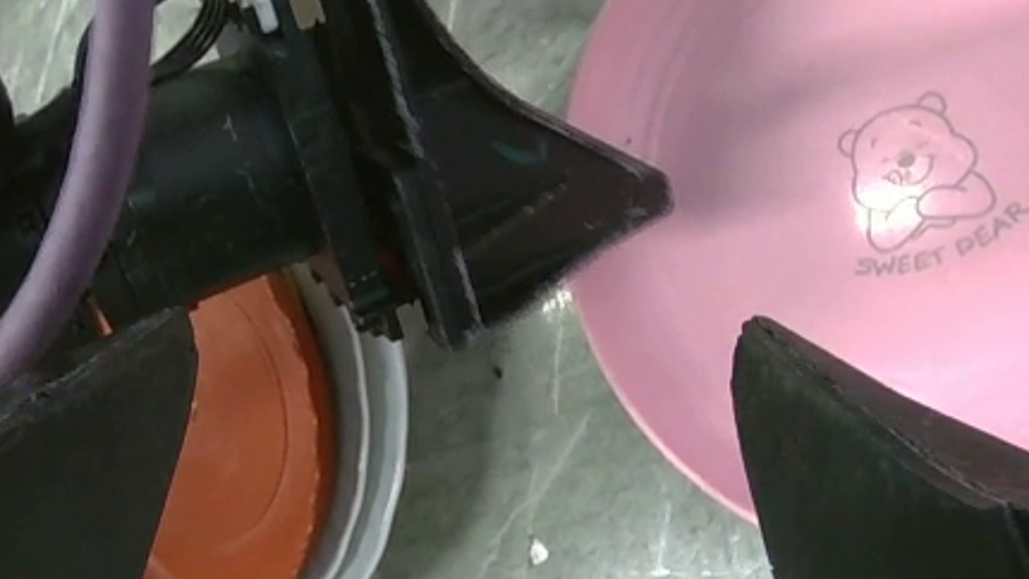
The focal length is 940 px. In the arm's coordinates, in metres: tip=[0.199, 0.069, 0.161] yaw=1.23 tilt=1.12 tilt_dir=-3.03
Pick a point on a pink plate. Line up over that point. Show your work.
Pink plate: at (920, 58)
Going straight down, the gripper lands at: (847, 313)
Offset right in the image ~ 0.022 m
Offset up in the image ~ 0.070 m
Image right, in the arm's axes = (cos(yaw), sin(yaw)) = (cos(1.23), sin(1.23)) = (0.334, 0.942)
Image up, in the arm's axes = (-sin(yaw), cos(yaw)) = (-0.942, 0.334)
Move = offset right * image right + offset up * image up = 0.022 * (0.334, 0.942) + 0.070 * (-0.942, 0.334) = (-0.059, 0.044) m
Target = tip + move = (0.199, 0.069) + (-0.059, 0.044) = (0.140, 0.113) m
Length of the move = sqrt((-0.059)**2 + 0.044**2) = 0.074 m
Lined up before the move (within 0.02 m)? 0.074 >= 0.02, so no
